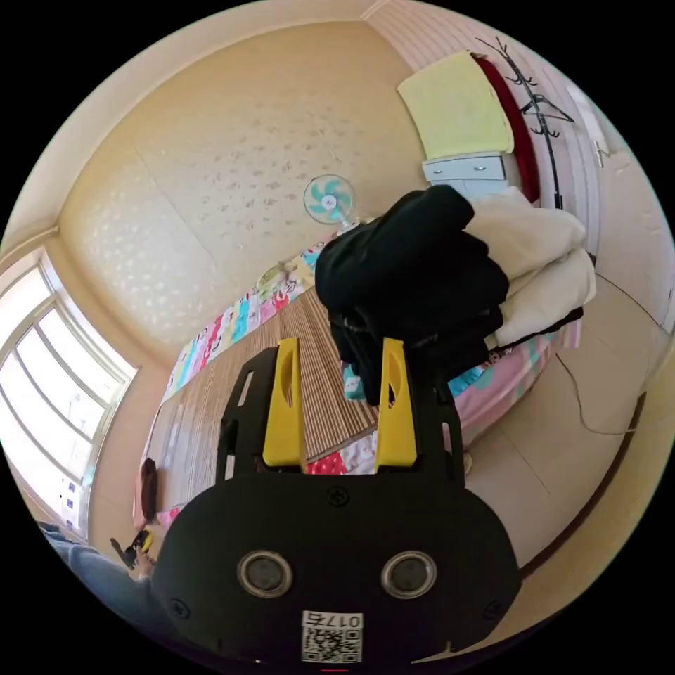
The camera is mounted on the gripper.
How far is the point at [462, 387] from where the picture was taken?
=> 270 millimeters
